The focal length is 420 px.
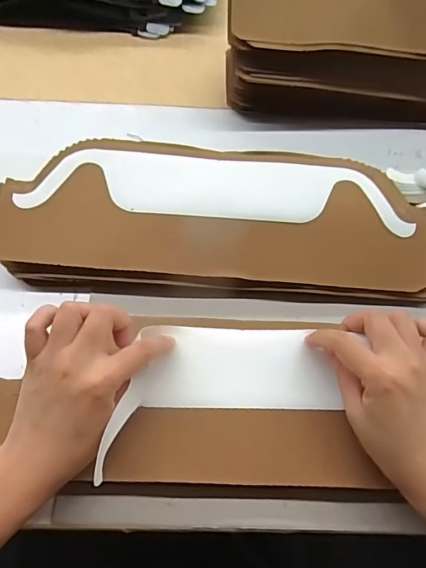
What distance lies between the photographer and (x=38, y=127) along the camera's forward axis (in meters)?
0.509

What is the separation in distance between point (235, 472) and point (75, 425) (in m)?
0.130

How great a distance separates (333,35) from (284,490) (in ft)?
1.510

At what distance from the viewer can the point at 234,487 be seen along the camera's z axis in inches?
12.90

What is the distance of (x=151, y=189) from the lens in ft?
1.371

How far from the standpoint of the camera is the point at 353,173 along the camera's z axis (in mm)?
423

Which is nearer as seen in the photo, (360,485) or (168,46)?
(360,485)

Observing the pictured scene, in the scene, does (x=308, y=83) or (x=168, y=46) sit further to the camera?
(x=168, y=46)

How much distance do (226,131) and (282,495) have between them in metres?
0.395

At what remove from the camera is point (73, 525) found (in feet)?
1.077

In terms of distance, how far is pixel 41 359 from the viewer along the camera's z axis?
0.306 m

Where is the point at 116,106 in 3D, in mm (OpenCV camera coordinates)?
(-118, -218, 530)

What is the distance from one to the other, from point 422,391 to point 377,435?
0.045 meters

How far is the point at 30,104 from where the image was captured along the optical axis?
1.739 feet

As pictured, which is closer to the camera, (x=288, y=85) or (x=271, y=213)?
(x=271, y=213)

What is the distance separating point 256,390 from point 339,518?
0.383 feet

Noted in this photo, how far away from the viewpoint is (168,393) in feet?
1.133

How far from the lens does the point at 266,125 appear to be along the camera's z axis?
0.510 meters

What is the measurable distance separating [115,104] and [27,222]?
8.41 inches

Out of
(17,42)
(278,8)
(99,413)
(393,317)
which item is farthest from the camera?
(17,42)

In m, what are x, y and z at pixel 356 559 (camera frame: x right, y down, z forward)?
(0.166, 0.318, 0.479)

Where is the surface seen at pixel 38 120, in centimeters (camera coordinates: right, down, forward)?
(-20.9, -19.6, 51.5)

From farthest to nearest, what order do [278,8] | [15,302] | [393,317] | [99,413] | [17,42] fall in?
[17,42] > [278,8] > [15,302] > [393,317] > [99,413]
